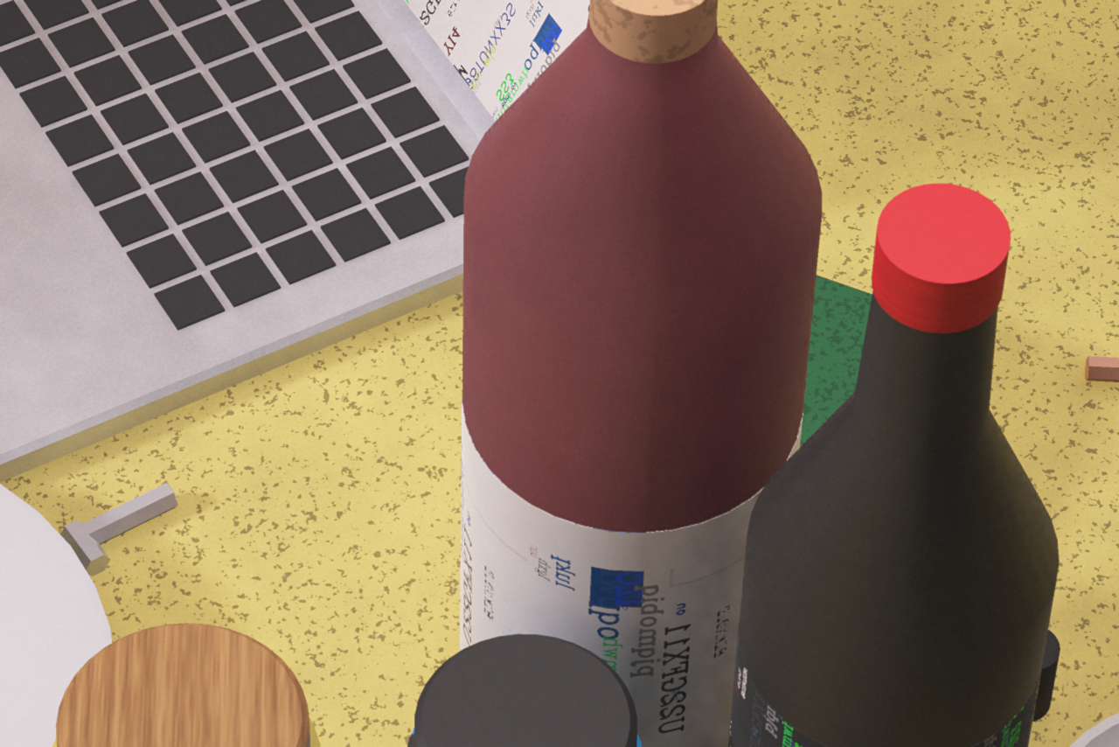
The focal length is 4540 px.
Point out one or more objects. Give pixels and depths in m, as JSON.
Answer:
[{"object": "hex key", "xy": [115, 526], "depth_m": 1.330}]

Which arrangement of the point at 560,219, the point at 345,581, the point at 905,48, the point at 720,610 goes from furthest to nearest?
the point at 905,48, the point at 345,581, the point at 720,610, the point at 560,219

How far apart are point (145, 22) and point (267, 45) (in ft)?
0.133

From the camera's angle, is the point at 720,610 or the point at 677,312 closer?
the point at 677,312

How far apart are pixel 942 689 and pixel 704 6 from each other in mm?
175

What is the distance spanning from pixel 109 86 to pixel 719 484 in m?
0.367

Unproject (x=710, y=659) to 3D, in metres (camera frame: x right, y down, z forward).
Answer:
(0.040, 0.075, 1.195)

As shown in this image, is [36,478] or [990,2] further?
[990,2]

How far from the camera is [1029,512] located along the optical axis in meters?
1.084

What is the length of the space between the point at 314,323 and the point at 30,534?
120mm

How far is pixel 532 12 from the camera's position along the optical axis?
1404 mm

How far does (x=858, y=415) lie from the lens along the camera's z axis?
1.057 meters

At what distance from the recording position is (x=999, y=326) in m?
1.395

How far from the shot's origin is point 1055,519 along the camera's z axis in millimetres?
1347

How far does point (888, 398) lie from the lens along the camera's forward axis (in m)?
1.041

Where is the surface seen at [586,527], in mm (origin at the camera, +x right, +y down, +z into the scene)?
(7, 39, 1145)

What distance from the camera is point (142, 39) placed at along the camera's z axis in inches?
57.00

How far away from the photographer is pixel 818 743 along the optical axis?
1.110 meters
